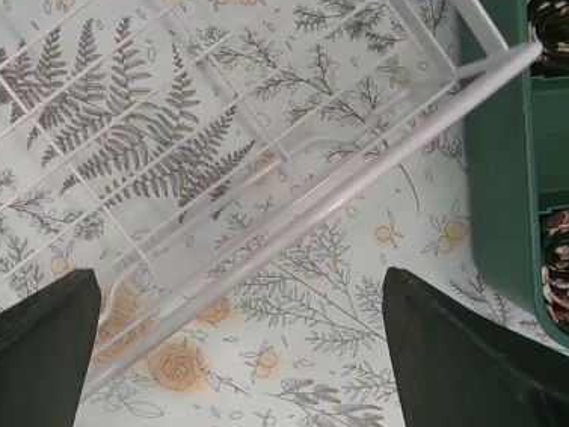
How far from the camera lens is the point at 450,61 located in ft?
1.112

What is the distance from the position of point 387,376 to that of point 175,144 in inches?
7.12

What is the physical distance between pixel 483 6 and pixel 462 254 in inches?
5.37

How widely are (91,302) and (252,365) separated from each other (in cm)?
21.3

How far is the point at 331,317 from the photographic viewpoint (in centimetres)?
34.3

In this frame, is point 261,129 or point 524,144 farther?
point 261,129

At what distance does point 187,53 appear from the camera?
320 mm

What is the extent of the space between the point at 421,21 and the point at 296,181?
4.46 inches

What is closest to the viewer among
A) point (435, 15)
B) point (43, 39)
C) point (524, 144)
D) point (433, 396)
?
point (433, 396)

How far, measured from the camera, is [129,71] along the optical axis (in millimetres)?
317

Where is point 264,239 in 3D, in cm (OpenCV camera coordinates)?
(-1.1, 1.4, 33.2)

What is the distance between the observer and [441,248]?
34.8 cm

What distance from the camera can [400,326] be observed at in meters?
0.136

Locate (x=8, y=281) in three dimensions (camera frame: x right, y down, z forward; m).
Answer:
(-0.153, 0.038, 0.319)

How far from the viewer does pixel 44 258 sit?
0.320 meters

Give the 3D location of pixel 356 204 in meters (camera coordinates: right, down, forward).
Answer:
(0.040, -0.005, 0.339)

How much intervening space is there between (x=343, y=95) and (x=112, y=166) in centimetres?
13.4

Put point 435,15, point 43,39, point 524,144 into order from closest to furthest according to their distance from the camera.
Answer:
point 524,144 < point 43,39 < point 435,15

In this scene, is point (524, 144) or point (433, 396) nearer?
point (433, 396)

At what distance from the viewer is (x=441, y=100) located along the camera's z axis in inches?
13.37

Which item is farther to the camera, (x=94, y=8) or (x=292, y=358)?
(x=292, y=358)

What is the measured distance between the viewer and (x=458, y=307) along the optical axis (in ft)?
0.383

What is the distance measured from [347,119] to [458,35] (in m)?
0.078
